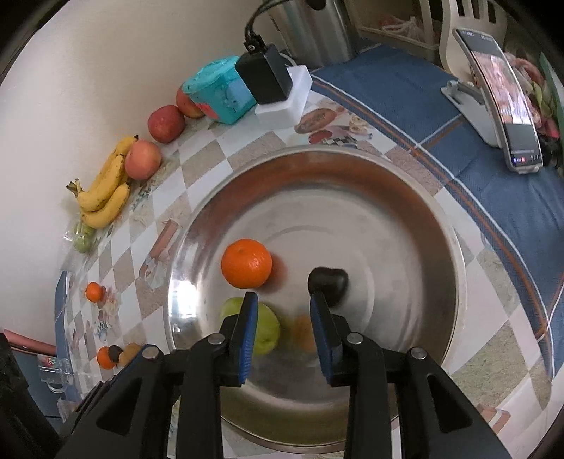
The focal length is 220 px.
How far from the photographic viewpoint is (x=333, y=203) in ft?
0.580

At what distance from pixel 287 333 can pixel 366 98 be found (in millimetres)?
272

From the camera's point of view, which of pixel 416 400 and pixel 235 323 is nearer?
pixel 416 400

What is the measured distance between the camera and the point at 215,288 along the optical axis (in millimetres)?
194

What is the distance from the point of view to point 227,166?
9.67 inches

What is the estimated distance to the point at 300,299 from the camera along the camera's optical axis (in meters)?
0.165

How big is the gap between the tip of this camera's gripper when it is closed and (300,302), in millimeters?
39

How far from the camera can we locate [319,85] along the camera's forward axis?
0.246 metres

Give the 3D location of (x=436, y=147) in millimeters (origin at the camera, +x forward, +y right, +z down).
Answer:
(157, 154, -94)

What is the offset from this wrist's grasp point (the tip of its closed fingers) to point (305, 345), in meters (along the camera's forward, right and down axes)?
(0.022, 0.017, 0.042)

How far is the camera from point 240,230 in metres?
0.203

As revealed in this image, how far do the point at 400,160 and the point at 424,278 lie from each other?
0.110 metres

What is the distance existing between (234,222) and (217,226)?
17mm

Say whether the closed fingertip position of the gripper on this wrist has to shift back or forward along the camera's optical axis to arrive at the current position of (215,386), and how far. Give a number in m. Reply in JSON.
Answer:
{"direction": "back", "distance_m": 0.073}

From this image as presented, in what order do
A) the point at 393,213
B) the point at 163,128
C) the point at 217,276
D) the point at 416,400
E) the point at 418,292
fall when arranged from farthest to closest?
the point at 163,128, the point at 217,276, the point at 393,213, the point at 418,292, the point at 416,400

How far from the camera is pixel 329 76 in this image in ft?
0.813

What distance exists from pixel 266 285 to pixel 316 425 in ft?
0.396

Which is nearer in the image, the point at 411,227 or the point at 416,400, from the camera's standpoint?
the point at 416,400

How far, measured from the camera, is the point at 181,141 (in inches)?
12.88

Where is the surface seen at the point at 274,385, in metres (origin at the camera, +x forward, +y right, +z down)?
(0.146, -0.005, 0.114)

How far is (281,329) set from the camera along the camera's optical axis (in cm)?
16.2

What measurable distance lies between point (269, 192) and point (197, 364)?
163 millimetres

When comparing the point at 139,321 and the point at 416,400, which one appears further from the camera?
the point at 139,321

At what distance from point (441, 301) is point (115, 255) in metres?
0.435

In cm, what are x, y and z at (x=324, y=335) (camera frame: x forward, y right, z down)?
(7.9, 1.7, 3.7)

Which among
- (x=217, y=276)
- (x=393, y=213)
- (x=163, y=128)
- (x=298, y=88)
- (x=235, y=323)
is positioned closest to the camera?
(x=235, y=323)

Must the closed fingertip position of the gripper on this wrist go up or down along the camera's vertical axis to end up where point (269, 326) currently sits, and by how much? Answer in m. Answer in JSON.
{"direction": "down", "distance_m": 0.021}
